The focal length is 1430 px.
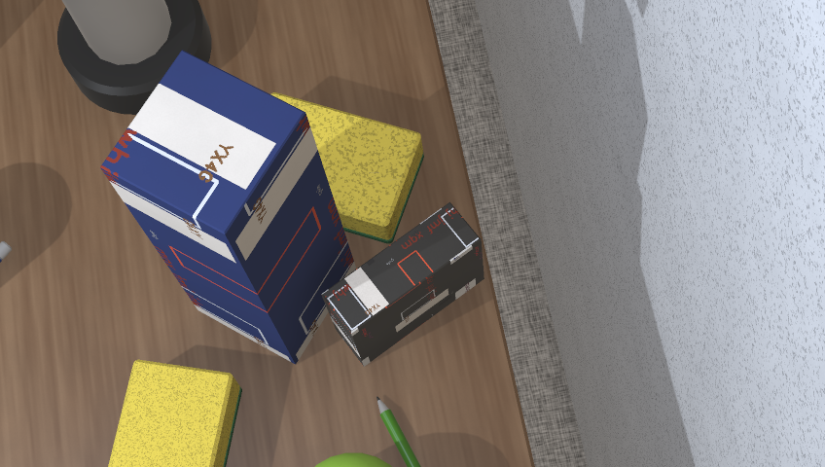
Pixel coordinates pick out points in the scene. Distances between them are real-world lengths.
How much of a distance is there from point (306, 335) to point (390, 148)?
0.12m

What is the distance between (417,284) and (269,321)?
8.5 cm

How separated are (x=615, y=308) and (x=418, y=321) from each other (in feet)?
1.03

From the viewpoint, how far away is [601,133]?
1.01m

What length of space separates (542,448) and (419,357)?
0.84 metres

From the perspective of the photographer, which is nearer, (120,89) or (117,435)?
(117,435)

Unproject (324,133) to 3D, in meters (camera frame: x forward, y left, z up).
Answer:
(0.878, 0.054, 0.061)

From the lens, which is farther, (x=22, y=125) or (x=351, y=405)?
(x=22, y=125)

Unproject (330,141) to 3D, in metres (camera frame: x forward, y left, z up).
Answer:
(0.876, 0.051, 0.057)

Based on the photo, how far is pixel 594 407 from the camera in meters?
1.44

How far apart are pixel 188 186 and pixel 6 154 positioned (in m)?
0.31

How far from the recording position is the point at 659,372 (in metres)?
0.97

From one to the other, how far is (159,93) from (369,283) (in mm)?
180

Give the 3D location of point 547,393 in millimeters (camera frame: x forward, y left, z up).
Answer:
(1686, -159, -189)

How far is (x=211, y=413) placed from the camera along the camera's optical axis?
81.9 cm

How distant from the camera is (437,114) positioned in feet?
3.00

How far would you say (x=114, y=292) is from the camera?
2.906 ft

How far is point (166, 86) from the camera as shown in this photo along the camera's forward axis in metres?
0.69

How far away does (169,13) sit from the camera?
0.92m

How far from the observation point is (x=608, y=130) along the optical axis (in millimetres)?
972
